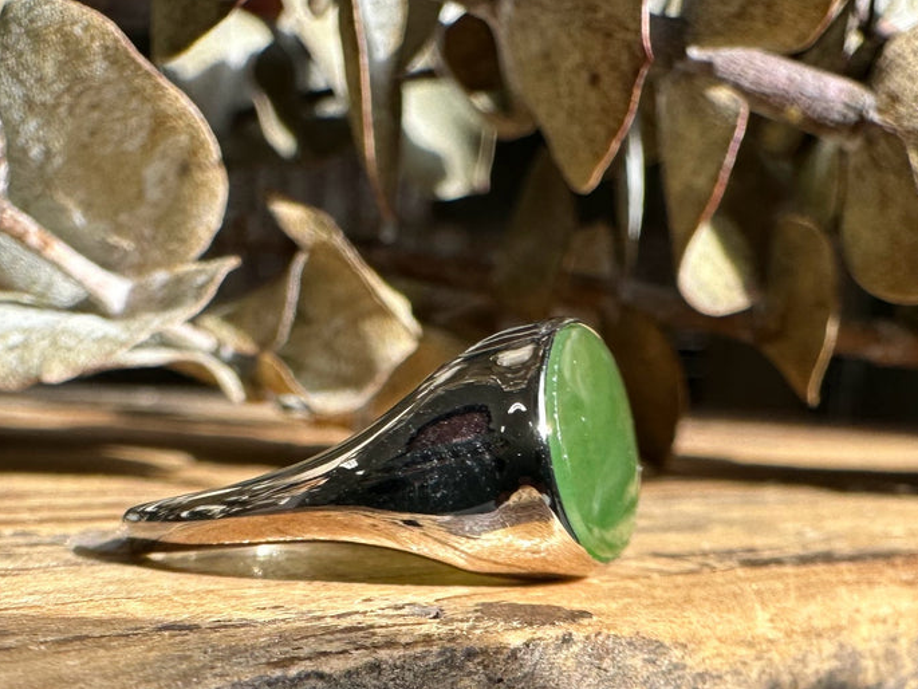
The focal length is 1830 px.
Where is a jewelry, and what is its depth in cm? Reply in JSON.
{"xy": [453, 468], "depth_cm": 8.8}
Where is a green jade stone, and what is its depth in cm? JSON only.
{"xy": [591, 441], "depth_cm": 9.1}
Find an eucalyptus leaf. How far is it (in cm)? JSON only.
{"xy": [58, 333], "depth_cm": 10.3}
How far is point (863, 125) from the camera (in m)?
0.110
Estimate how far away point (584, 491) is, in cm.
8.9
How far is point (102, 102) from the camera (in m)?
0.098
